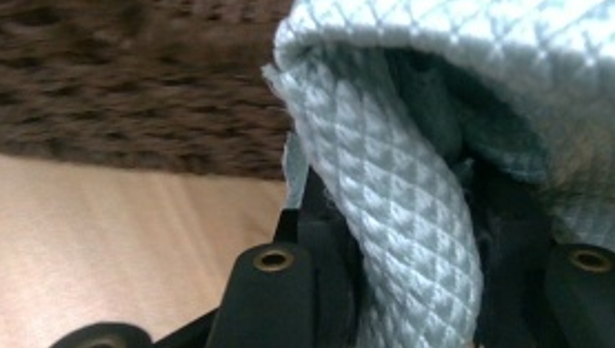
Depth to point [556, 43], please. Around 5.2 centimetres
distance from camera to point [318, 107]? Around 6.8 centimetres
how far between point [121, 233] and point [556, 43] Around 14.2 centimetres
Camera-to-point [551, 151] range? Around 7.7 centimetres
